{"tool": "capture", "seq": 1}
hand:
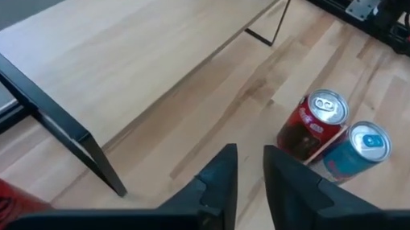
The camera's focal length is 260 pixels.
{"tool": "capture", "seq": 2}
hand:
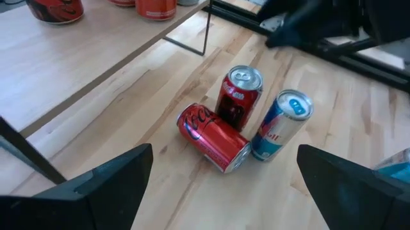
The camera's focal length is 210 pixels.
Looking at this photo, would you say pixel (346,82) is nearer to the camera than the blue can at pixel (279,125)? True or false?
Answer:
false
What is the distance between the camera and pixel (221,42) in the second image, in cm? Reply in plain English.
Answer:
Pixel (221,42) in the second image appears at a camera distance of 57.9 cm.
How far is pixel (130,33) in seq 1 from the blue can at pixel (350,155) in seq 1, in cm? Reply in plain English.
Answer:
distance from pixel (130,33) in seq 1 to the blue can at pixel (350,155) in seq 1 is roughly 30.3 cm
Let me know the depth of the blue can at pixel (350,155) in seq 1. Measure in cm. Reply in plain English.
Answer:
The camera is separated from the blue can at pixel (350,155) in seq 1 by 29.1 cm.
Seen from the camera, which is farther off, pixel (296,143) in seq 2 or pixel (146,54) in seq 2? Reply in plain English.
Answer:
Comparing pixel (296,143) in seq 2 with pixel (146,54) in seq 2, the object at greater depth is pixel (146,54) in seq 2.
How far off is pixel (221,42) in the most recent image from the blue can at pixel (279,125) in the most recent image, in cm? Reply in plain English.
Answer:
The actual distance between the blue can at pixel (279,125) in the most recent image and pixel (221,42) in the most recent image is close to 36.9 cm.
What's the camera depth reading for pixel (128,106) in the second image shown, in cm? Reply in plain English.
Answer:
The camera is separated from pixel (128,106) in the second image shown by 40.5 cm.
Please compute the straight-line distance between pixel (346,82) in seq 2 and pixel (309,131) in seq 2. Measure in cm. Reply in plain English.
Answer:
In the real scene, pixel (346,82) in seq 2 and pixel (309,131) in seq 2 are separated by 23.1 cm, point to point.
